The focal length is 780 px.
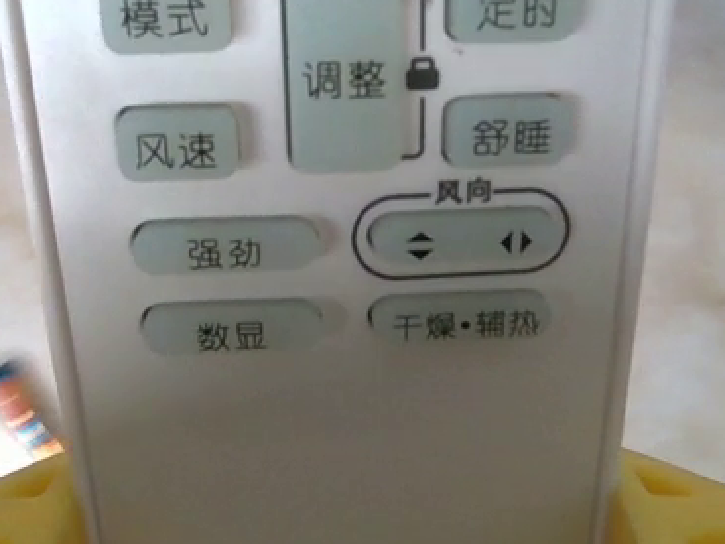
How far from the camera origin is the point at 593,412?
0.077 metres

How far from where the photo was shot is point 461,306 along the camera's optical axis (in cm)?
7.0

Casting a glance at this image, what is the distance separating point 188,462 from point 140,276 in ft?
0.065

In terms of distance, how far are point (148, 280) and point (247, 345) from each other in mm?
11

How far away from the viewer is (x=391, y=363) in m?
0.072

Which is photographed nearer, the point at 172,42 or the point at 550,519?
the point at 172,42

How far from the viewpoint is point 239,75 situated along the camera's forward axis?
6.0 cm

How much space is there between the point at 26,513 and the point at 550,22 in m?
0.066

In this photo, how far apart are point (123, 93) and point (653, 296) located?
23.6cm

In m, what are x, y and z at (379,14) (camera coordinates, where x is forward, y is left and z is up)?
(0.059, -0.001, 0.020)

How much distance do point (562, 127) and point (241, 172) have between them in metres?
0.027

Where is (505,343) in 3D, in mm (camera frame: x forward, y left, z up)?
(72, -13, -6)

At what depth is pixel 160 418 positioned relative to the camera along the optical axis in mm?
74

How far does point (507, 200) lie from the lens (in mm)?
67

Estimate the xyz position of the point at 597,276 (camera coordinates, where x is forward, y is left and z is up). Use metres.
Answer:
(0.071, -0.021, 0.000)

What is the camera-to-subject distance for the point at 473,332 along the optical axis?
0.235 ft

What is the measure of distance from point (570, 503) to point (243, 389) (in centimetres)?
3.4

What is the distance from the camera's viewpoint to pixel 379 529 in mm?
81

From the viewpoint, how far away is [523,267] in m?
0.069
